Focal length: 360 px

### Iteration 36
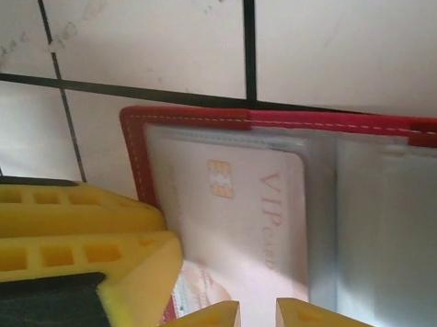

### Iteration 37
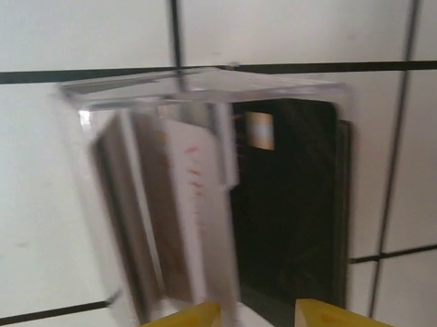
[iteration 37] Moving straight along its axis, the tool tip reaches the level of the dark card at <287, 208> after 3 cm.
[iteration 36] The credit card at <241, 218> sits 3 cm from the gripper's fingertips.
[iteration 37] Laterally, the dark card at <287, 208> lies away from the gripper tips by 1 cm right.
